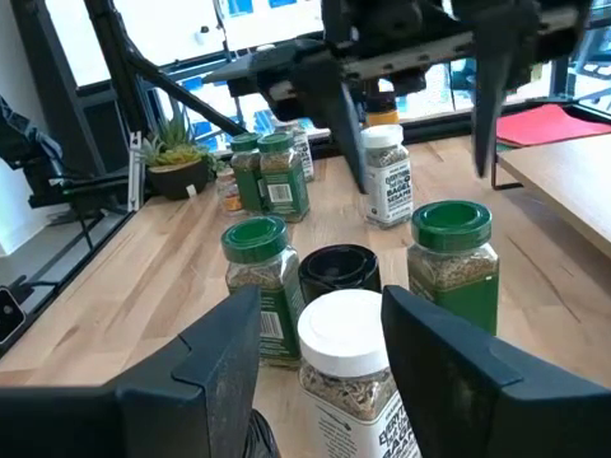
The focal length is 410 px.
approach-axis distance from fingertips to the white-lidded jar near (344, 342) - 4.6 centimeters
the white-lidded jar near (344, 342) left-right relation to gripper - Right
